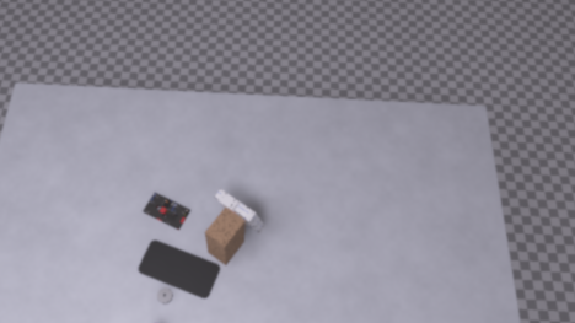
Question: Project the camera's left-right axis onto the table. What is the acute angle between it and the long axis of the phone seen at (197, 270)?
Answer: approximately 19 degrees

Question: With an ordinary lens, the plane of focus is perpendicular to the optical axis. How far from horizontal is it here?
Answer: approximately 28 degrees

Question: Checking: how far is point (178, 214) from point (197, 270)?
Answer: approximately 0.13m

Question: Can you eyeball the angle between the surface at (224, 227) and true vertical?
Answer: approximately 90 degrees

